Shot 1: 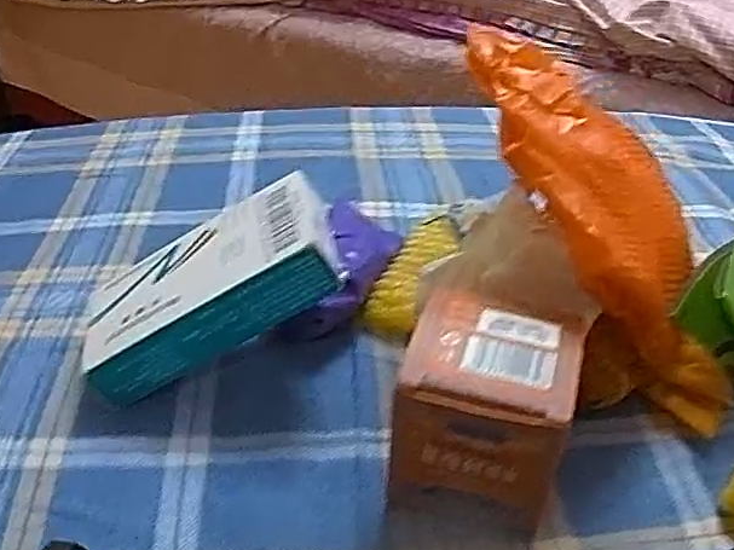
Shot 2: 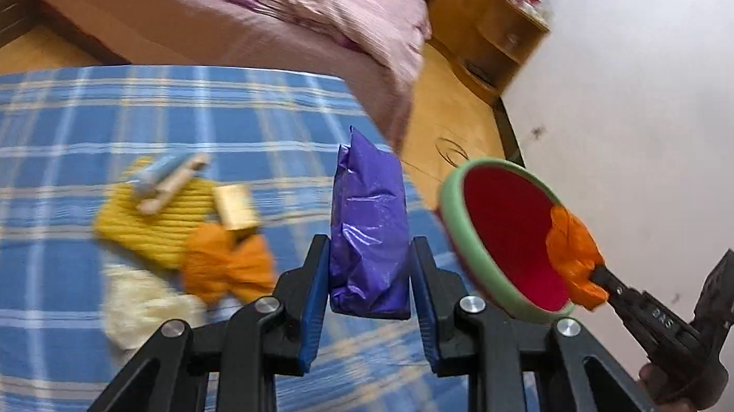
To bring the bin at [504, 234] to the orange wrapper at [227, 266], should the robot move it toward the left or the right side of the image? Left.
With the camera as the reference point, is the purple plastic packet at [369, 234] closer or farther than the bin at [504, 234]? Closer.
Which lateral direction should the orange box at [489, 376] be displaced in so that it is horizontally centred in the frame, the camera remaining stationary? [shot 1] Left.
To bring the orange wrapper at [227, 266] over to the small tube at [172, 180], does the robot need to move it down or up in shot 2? Up.
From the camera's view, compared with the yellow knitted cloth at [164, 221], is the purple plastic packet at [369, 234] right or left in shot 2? Right.
